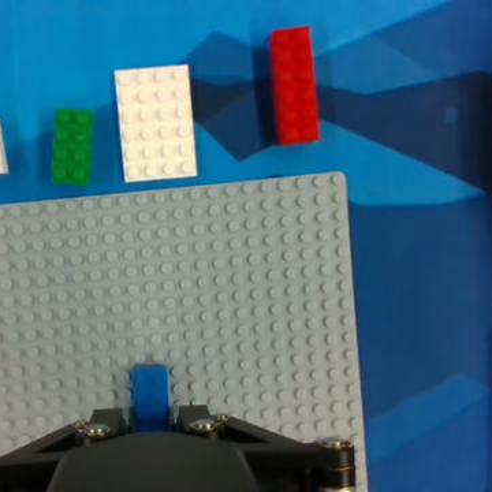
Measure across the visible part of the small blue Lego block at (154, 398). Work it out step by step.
True size: about 1.6 cm
Edge pixels: (131, 398), (168, 398)
Size in pixels = 168 - 131 = 37 px
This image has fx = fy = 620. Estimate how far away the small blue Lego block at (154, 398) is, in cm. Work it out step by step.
Distance from the camera = focal length * true size / size in pixels = 620 * 1.6 / 37 = 26.8 cm
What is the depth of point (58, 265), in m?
0.278
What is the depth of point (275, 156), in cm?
27.7
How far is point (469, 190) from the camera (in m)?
0.281
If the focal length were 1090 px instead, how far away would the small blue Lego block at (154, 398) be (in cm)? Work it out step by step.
Distance from the camera = focal length * true size / size in pixels = 1090 * 1.6 / 37 = 47.1 cm
